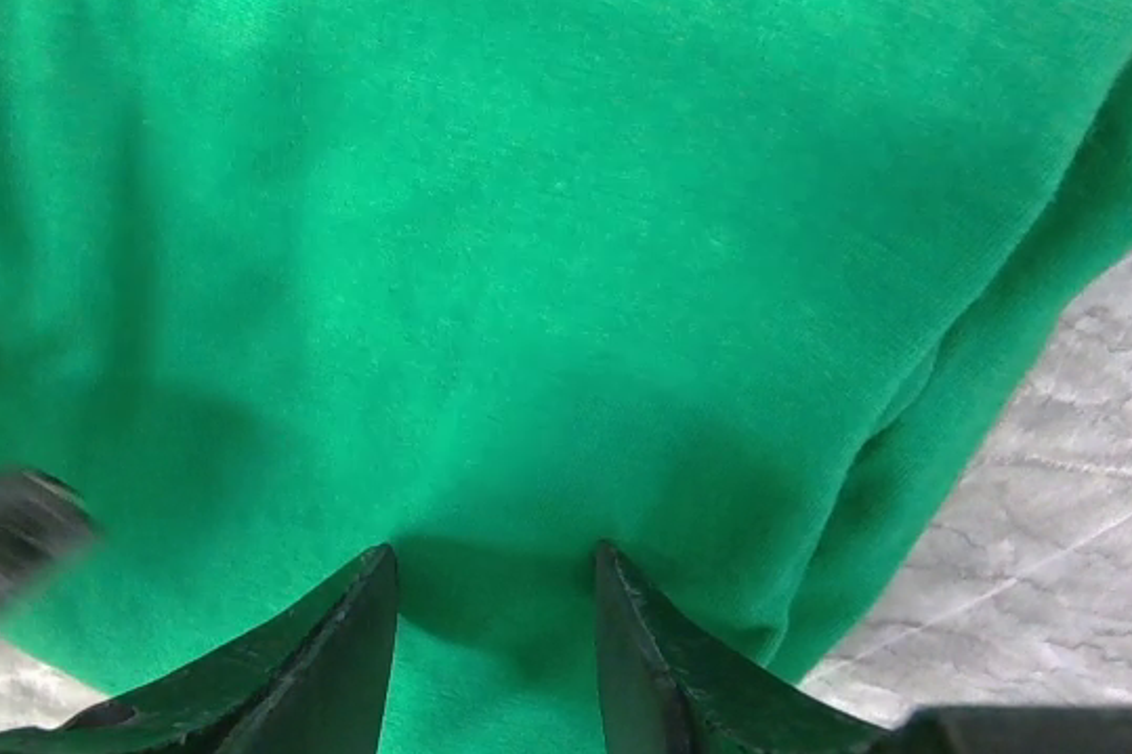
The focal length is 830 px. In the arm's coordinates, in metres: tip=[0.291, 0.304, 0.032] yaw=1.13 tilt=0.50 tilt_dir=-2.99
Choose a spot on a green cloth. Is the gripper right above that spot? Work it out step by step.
Green cloth: pixel (488, 267)
Going straight down, the gripper lands at: (491, 566)
Error right in the picture ≈ 0.001 m
Error up in the picture ≈ 0.054 m
Picture right, in the arm's axes = (cos(yaw), sin(yaw)) = (cos(1.13), sin(1.13)) = (0.427, 0.904)
Picture up, in the arm's axes = (-sin(yaw), cos(yaw)) = (-0.904, 0.427)
Move = error right × picture right + error up × picture up = 0.001 × (0.427, 0.904) + 0.054 × (-0.904, 0.427) = (-0.048, 0.024) m
Goal = tip + move = (0.291, 0.304) + (-0.048, 0.024) = (0.243, 0.328) m
Distance to move = √((-0.048)² + 0.024²) = 0.054 m
Lined up (within 0.02 m)? 0.054 ≥ 0.02, so no
